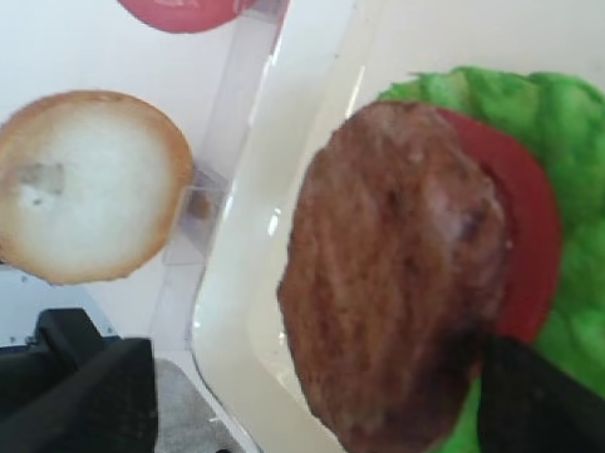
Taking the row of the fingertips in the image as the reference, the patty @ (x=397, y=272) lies above it.
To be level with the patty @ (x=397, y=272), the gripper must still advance 1 centimeter.
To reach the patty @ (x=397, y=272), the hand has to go right.
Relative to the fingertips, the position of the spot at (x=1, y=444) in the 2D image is lower.
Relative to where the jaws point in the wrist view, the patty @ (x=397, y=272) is 2 centimeters up.
